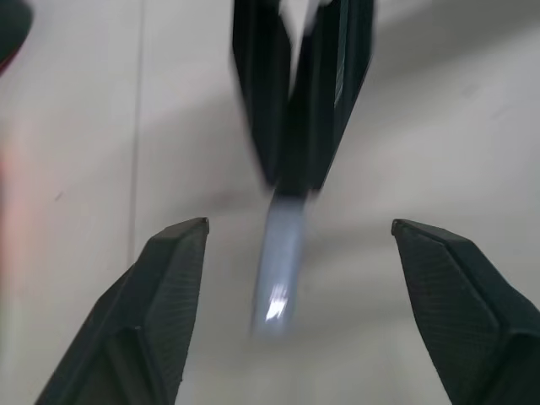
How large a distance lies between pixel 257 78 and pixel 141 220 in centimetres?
16.0

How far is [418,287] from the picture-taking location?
3.39 inches

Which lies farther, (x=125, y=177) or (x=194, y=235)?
(x=125, y=177)

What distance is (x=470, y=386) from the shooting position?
0.064 metres

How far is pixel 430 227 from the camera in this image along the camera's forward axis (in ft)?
0.295

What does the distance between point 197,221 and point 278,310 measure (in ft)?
0.117

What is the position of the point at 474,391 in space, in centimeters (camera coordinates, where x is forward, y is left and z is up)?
(6.4, -4.0, -3.7)

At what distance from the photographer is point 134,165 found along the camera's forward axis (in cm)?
25.0

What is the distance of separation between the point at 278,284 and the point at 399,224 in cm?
4.0

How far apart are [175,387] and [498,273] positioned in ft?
0.231

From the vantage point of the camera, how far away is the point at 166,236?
7.9cm

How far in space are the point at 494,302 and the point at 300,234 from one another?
5.4 cm

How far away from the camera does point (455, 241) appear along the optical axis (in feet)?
0.246

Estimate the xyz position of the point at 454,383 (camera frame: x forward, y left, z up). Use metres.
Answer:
(0.069, -0.039, -0.038)

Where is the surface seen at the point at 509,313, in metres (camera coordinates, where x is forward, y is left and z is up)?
(0.059, -0.043, -0.020)

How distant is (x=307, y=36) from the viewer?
96 mm

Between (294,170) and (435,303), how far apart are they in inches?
2.02

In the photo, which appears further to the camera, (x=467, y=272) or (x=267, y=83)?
(x=267, y=83)

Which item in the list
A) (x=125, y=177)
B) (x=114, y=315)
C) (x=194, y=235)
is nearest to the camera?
(x=114, y=315)

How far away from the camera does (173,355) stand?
0.068 m

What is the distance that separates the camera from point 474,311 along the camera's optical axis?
0.063 m

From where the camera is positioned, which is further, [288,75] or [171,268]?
[288,75]

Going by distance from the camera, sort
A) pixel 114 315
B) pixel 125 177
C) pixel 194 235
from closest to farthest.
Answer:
pixel 114 315 < pixel 194 235 < pixel 125 177
